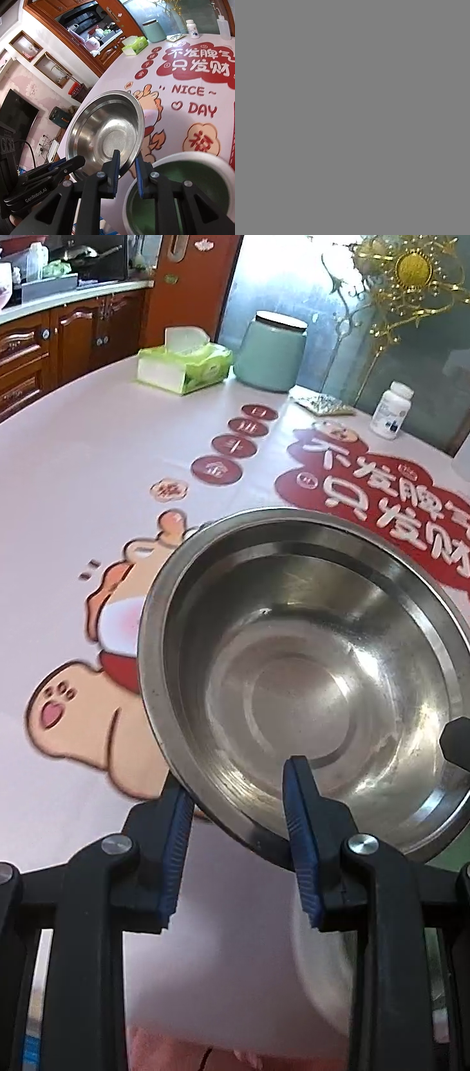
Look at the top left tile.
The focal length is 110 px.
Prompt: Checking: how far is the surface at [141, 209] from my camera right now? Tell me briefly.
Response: Depth: 13.4 cm.

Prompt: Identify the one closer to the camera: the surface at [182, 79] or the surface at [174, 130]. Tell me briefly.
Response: Should be the surface at [174, 130].

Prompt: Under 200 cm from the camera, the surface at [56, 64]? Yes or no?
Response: yes

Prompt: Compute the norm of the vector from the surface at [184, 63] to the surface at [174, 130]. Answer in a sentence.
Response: That's roughly 25.8 cm.

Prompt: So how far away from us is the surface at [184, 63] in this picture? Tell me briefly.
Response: Looks like 29.8 cm.

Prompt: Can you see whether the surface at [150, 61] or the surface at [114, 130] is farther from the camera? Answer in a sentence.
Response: My answer is the surface at [150, 61].

